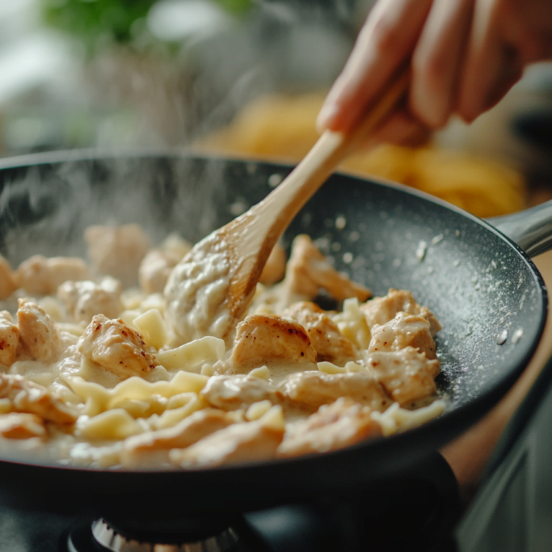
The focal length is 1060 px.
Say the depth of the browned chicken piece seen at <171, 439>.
34.5 cm
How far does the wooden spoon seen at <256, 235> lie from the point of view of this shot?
46.6 cm
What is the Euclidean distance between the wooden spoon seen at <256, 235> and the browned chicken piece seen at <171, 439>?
14.6 cm
